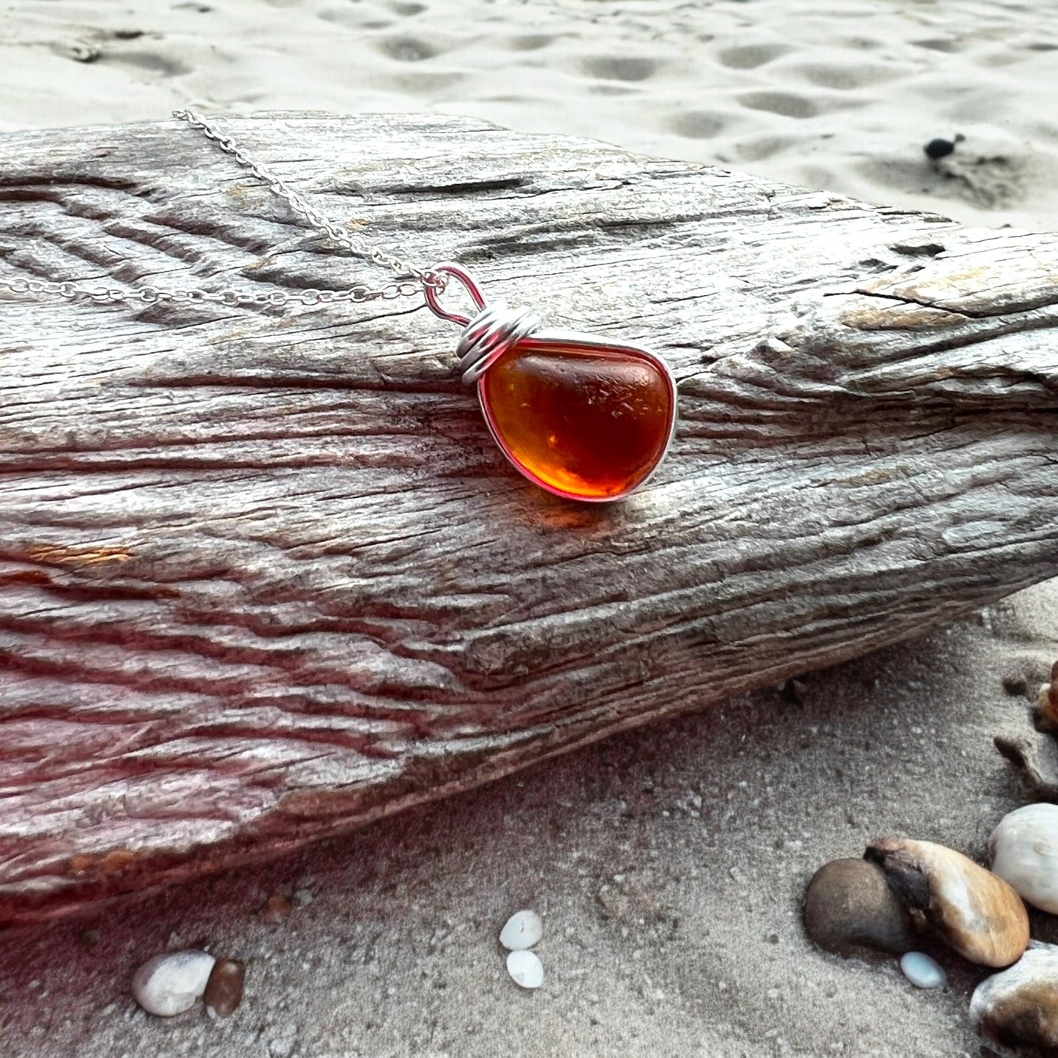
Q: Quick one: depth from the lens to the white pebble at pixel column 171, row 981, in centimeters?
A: 14.4 centimeters
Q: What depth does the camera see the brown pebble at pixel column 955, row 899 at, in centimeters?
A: 14.8 centimeters
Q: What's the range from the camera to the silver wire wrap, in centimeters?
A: 15.2 centimeters
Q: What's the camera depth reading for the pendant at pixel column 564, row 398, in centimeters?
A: 15.3 centimeters
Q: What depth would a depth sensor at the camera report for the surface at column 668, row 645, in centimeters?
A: 15.4 centimeters
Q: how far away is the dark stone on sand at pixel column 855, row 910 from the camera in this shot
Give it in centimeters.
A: 15.1 centimeters
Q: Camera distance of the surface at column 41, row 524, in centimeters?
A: 14.2 centimeters
